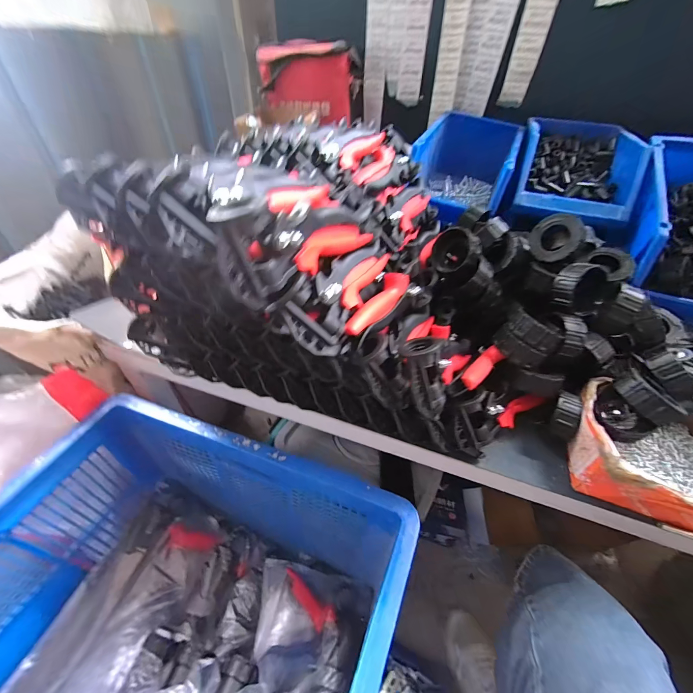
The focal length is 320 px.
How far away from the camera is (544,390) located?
421mm

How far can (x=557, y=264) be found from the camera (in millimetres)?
466

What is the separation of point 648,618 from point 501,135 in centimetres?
119.2

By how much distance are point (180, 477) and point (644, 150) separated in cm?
109.6

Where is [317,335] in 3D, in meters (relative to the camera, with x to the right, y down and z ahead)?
(-0.028, -0.011, 0.304)

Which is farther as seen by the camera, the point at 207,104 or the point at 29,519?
the point at 207,104

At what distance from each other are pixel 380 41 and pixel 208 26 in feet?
2.455

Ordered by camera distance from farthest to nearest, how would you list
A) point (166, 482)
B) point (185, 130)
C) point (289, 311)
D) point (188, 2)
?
1. point (185, 130)
2. point (188, 2)
3. point (166, 482)
4. point (289, 311)

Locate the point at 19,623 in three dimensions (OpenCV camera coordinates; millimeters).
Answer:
(-517, 438, 504)

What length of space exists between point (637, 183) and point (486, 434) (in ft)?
1.774

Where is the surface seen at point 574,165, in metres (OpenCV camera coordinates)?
(0.490, -0.389, 0.684)

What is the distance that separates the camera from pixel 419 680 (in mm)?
621

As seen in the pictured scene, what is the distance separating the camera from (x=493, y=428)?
417 millimetres

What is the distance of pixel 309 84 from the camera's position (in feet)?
2.605

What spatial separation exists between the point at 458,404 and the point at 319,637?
587 millimetres

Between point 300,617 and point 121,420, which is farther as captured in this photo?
point 300,617

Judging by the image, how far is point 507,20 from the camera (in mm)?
708

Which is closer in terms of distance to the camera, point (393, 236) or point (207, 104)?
point (393, 236)

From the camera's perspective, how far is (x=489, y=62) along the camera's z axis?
76.5 cm

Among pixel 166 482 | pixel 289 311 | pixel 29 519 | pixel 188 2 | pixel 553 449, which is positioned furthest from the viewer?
pixel 188 2

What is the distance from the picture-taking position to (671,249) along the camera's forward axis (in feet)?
1.780

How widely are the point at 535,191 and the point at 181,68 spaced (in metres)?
1.473

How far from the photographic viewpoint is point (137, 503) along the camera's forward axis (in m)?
0.662
